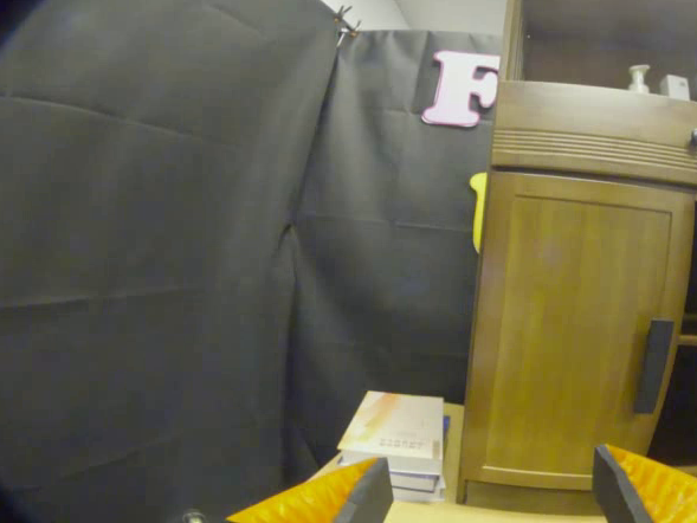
3D dist the spot at 318,211 to the spot at 652,21 (millimetres) ... 1198
depth at the spot at 184,121 (millimetres) ... 851
which nearer the spot at 575,240 or the spot at 631,501 ... spot at 631,501
